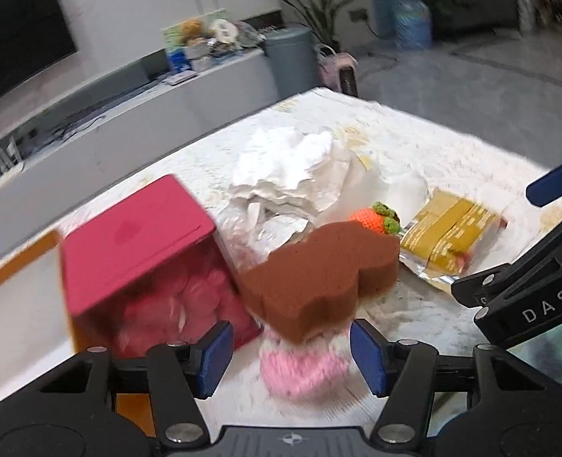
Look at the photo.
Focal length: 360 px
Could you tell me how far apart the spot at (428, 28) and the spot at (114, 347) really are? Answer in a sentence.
Between the spot at (428, 28) and the spot at (114, 347), the distance is 106.3 in.
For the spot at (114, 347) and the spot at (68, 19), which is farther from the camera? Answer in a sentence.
Of the spot at (114, 347) and the spot at (68, 19), the camera is farther from the spot at (68, 19).
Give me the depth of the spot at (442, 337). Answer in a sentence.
Looking through the camera, the spot at (442, 337) is about 10.0 in away.
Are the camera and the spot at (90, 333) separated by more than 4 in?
yes
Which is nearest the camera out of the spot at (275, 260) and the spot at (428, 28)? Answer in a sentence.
Between the spot at (275, 260) and the spot at (428, 28), the one more in the foreground is the spot at (275, 260).
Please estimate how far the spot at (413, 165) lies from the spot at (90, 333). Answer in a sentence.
The estimated distance from the spot at (90, 333) to the spot at (413, 165) is 15.5 in.
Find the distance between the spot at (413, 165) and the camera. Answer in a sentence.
The image puts the spot at (413, 165) at a depth of 16.9 in.
